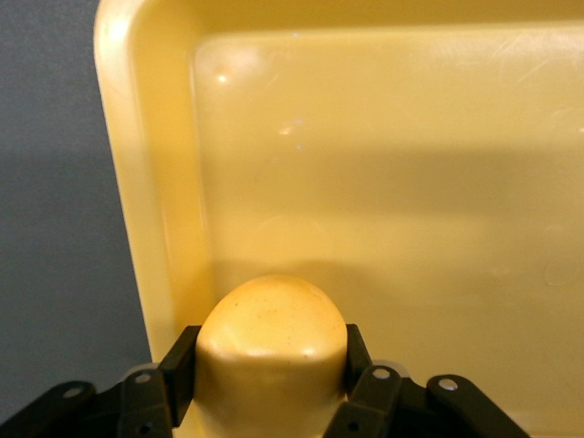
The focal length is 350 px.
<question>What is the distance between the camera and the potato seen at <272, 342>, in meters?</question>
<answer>Roughly 0.122 meters.</answer>
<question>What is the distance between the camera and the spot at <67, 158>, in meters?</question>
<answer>Roughly 0.163 meters.</answer>
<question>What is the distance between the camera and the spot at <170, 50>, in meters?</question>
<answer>Roughly 0.134 meters.</answer>
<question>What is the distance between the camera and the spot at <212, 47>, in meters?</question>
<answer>Roughly 0.143 meters.</answer>
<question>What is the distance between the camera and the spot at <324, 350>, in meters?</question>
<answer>Roughly 0.124 meters.</answer>
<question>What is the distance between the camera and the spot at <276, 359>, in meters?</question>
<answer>Roughly 0.120 meters.</answer>
